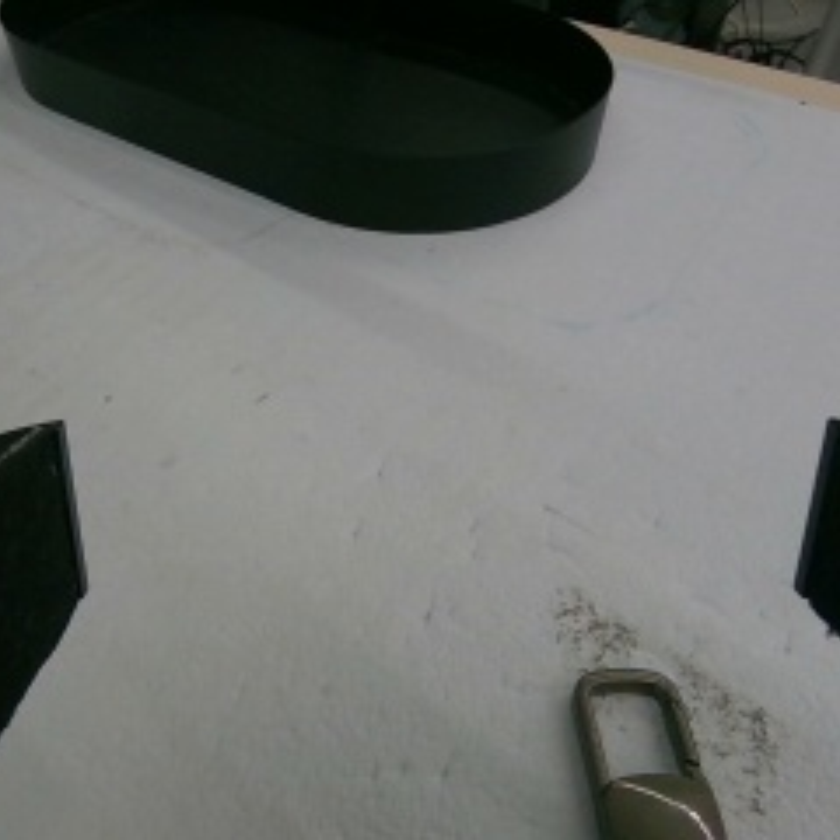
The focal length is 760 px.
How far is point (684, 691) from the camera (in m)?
0.157
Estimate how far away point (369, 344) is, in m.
0.231
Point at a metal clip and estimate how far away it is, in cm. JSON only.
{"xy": [652, 806], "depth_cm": 13.6}
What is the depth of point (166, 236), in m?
0.272
